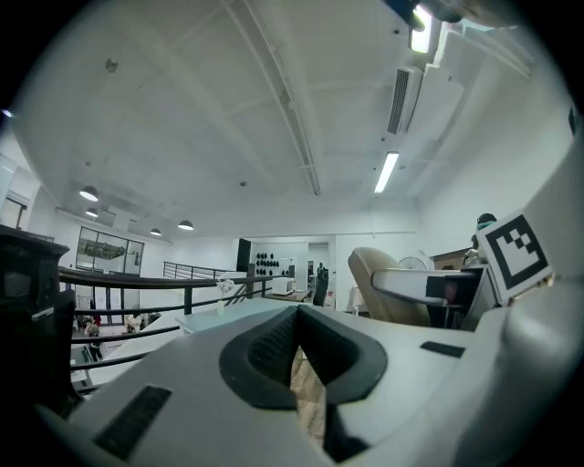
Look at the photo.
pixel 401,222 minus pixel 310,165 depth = 0.54m
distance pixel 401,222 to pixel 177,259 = 9.36m
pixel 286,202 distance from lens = 4.36m
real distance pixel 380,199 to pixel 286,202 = 2.83m
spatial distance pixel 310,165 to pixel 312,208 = 1.53m
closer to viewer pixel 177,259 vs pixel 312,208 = Pixel 312,208
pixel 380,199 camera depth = 3.54m
